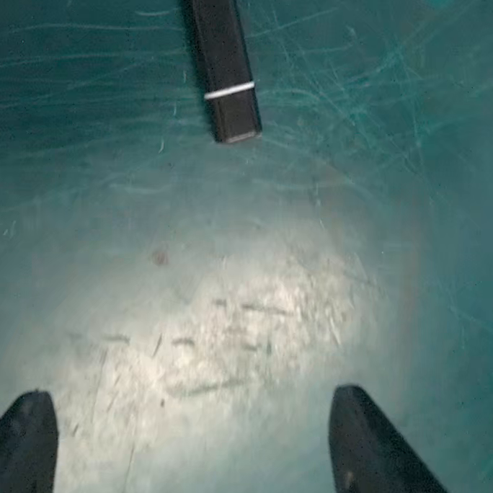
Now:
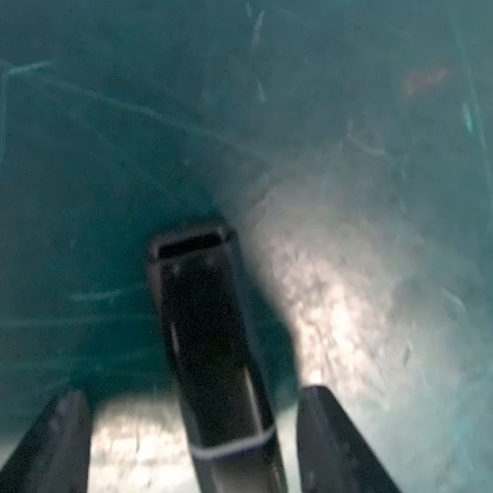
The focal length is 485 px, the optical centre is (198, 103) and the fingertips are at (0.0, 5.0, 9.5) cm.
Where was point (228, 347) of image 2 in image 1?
[227, 30]
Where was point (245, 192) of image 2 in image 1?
out of view
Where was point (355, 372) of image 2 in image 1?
[295, 71]
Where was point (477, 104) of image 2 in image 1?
out of view
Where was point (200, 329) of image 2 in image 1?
[212, 18]
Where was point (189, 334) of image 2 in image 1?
[206, 20]
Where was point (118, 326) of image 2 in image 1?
[163, 33]
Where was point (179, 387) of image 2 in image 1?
[195, 66]
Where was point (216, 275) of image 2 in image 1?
out of view
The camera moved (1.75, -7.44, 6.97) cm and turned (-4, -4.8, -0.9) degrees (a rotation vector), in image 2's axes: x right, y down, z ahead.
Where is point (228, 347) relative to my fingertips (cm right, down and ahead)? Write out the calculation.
In image 1: (227, 30)
Lens distortion: small
Corrected for the turn = (227, 30) rotated by (4, 4.8, 0.9) degrees = (270, -5)
Disparity in y = -5 - 347 = -352 px
Pixels from centre = -5 - 103 = -108 px
Depth = (focal length · move down - pixels from centre · move ahead) / disparity = (485 · (-7.44) - (-108) · 6.97) / (-352) = (-3608.4 - (-752.76)) / (-352) = -2855.64 / (-352) = 8.1 cm
Right of the camera ≈ 0.5 cm
Down from the camera ≈ 3.8 cm
From the fingertips = (right, down, depth) - fingertips = (0.5, 3.8, 8.1) - (0.0, 5.0, 9.5) = (0.5, -1.2, -1.4) cm
Between the fingers? maybe
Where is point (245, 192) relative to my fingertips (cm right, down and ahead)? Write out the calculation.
In image 1: out of view, so can't triangulate
Estimated depth ≈ 9.2 cm
Right of the camera = (x - centre x) · depth / focal length = (245 - 198) · 9.2 / 485 = 0.9 cm
Down from the camera = (y - centre y) · depth / focal length = (192 - 103) · 9.2 / 485 = 1.7 cm
From the fingertips = (right, down, depth) - fingertips = (0.9, 1.7, 9.2) - (0.0, 5.0, 9.5) = (0.9, -3.3, -0.3) cm
Between the fingers? no
